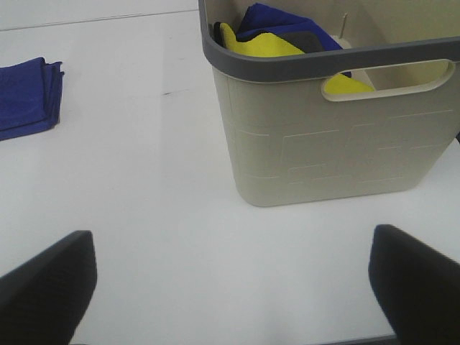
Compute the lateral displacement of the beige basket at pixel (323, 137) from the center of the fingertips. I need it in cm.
right: 8.5 centimeters
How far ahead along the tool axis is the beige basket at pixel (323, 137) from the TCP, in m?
0.196 meters
